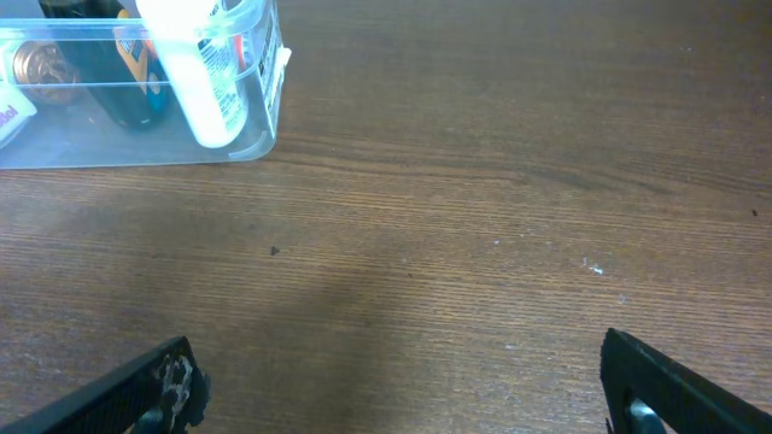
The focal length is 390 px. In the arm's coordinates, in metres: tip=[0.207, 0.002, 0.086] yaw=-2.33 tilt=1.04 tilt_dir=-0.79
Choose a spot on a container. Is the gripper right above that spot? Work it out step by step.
Container: pixel (135, 91)
Going straight down, the gripper lands at: (373, 417)
Error right in the picture ≈ -0.126 m
Error up in the picture ≈ 0.141 m
Picture right, in the arm's axes = (cos(yaw), sin(yaw)) = (cos(-2.33), sin(-2.33)) = (-0.688, -0.725)
Picture up, in the arm's axes = (-sin(yaw), cos(yaw)) = (0.725, -0.688)
Move = error right × picture right + error up × picture up = -0.126 × (-0.688, -0.725) + 0.141 × (0.725, -0.688) = (0.189, -0.006) m
Goal = tip + move = (0.207, 0.002) + (0.189, -0.006) = (0.396, -0.004) m
Length of the move = √(0.189² + (-0.006)²) = 0.189 m
Lined up (within 0.02 m)? 0.189 ≥ 0.02, so no
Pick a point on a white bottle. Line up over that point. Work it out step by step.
White bottle: pixel (199, 60)
Going straight down, the gripper lands at: (373, 417)
Error right in the picture ≈ -0.088 m
Error up in the picture ≈ 0.142 m
Picture right, in the arm's axes = (cos(yaw), sin(yaw)) = (cos(-2.33), sin(-2.33)) = (-0.688, -0.725)
Picture up, in the arm's axes = (-sin(yaw), cos(yaw)) = (0.725, -0.688)
Move = error right × picture right + error up × picture up = -0.088 × (-0.688, -0.725) + 0.142 × (0.725, -0.688) = (0.163, -0.034) m
Goal = tip + move = (0.207, 0.002) + (0.163, -0.034) = (0.370, -0.032) m
Length of the move = √(0.163² + (-0.034)²) = 0.167 m
Already lined up (within 0.02 m)? 0.167 ≥ 0.02, so no
